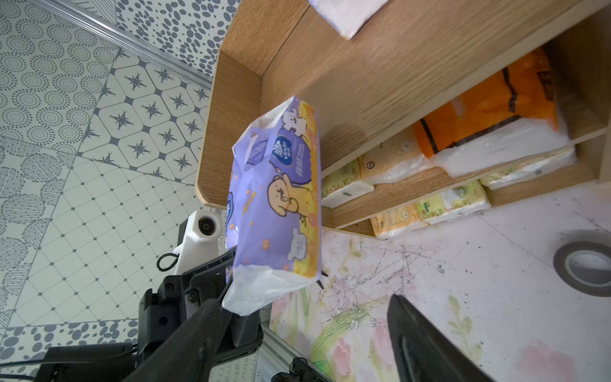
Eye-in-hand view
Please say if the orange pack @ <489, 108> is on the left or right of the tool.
Right

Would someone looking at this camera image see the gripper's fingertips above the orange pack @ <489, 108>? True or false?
False

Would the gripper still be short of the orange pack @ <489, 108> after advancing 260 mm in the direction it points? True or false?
False

